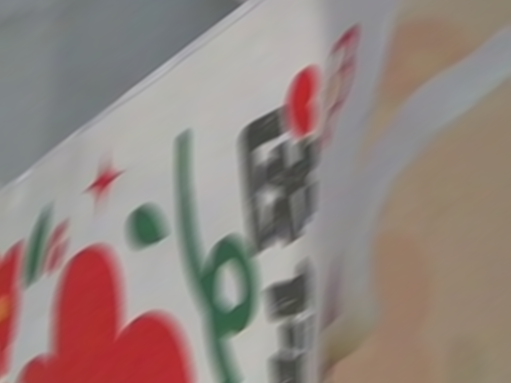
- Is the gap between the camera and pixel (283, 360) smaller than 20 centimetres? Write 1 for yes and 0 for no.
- 1
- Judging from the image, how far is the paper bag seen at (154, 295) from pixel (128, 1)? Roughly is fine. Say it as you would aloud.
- twenty-nine centimetres
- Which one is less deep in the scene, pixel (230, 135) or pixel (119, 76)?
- pixel (230, 135)
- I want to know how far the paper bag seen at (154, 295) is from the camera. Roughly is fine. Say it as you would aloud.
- sixteen centimetres
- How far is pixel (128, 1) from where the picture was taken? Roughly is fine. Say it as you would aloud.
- forty-two centimetres
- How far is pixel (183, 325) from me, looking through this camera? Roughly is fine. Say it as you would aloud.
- fifteen centimetres
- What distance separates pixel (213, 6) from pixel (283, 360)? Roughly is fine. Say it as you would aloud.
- thirty-five centimetres
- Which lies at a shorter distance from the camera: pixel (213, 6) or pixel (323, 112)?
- pixel (323, 112)
